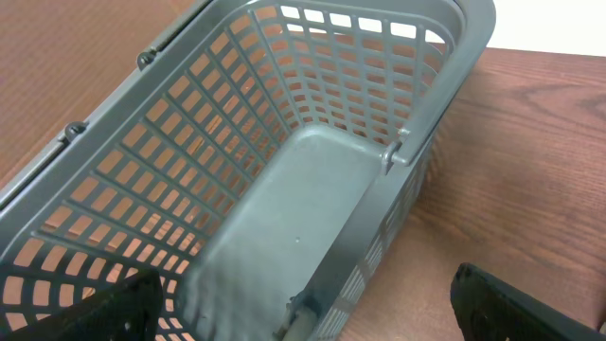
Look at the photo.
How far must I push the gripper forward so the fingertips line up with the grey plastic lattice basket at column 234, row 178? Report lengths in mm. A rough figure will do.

331 mm.

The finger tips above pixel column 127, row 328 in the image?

Yes.

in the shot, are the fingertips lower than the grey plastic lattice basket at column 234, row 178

Yes.

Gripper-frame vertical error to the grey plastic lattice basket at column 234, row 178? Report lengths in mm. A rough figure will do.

138 mm down.

